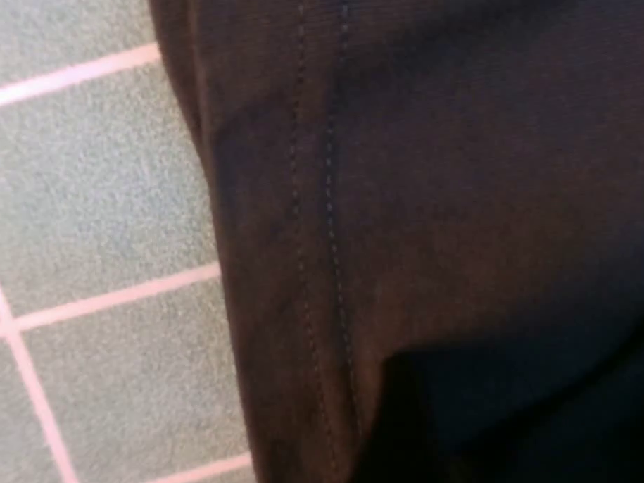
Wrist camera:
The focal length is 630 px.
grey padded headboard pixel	Grey padded headboard not visible
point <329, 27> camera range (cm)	10.5
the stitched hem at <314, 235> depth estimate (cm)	11.3
